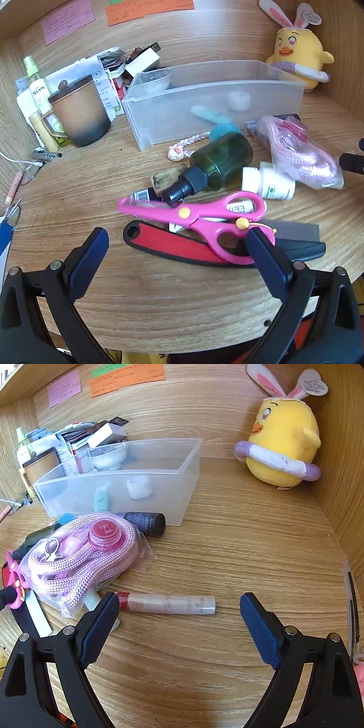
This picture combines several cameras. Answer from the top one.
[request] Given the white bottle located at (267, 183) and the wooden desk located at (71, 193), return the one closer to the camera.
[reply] The white bottle.
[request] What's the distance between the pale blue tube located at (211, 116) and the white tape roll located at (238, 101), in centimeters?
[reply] Around 4.2 centimeters.
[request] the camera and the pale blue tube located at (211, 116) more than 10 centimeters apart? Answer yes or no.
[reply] Yes.
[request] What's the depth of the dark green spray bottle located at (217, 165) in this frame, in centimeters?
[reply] Around 14.1 centimeters.
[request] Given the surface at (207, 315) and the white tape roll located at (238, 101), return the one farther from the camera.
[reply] The white tape roll located at (238, 101).
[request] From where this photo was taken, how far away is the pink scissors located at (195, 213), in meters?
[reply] Around 0.132 meters.
